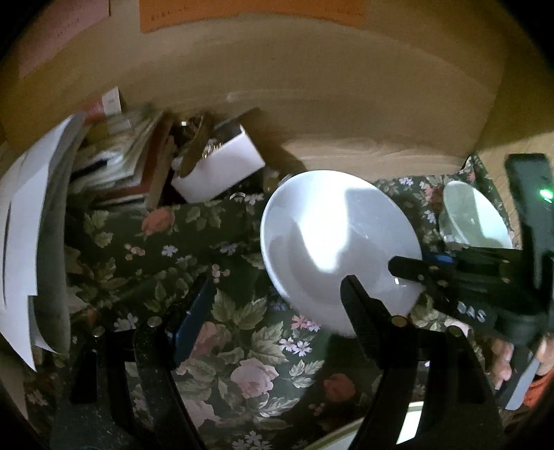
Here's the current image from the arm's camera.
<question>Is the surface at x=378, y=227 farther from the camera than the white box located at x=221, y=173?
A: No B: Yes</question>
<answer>B</answer>
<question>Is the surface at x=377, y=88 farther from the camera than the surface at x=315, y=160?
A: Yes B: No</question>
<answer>B</answer>
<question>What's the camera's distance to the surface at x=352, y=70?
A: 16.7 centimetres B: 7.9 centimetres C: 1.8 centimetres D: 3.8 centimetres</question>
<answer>A</answer>
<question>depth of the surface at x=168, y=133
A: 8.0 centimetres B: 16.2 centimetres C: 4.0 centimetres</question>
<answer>B</answer>
